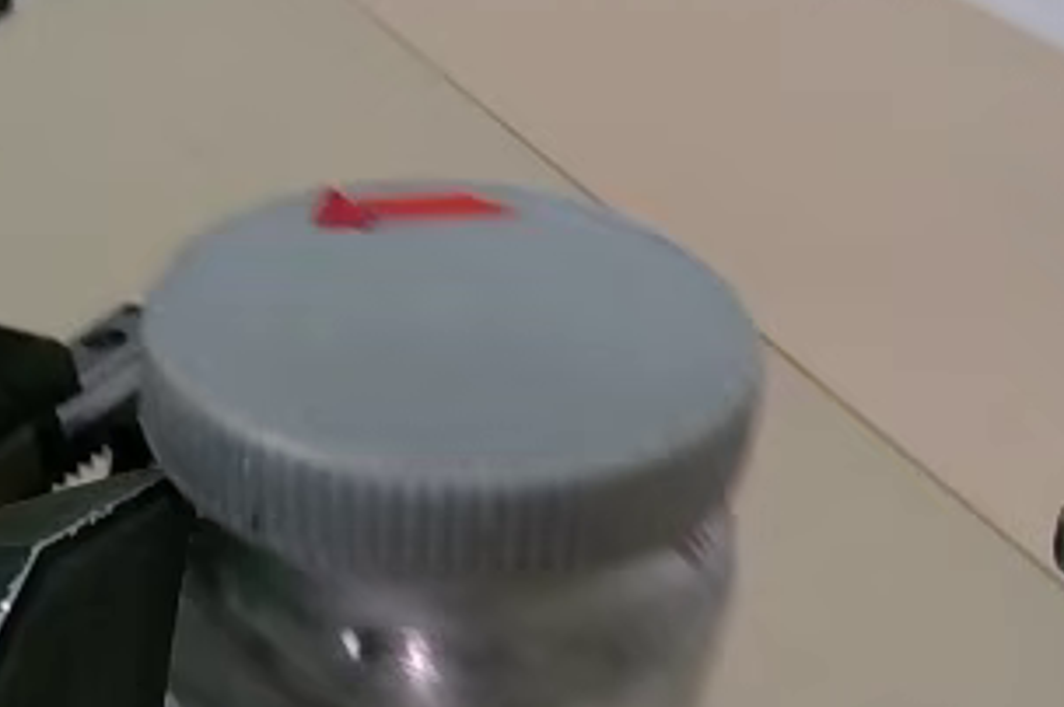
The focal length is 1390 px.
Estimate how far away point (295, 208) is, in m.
0.123
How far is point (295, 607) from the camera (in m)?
0.099
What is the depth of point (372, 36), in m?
0.590
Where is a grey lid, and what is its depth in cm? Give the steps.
Position in the image: (404, 383)
Endpoints: (145, 379), (757, 379)
Apparent size = 757 - 145 = 612 px
True size ≈ 4.5 cm
Depth = focal length · true size / apparent size = 1390 · 4.5 / 612 = 10.2 cm
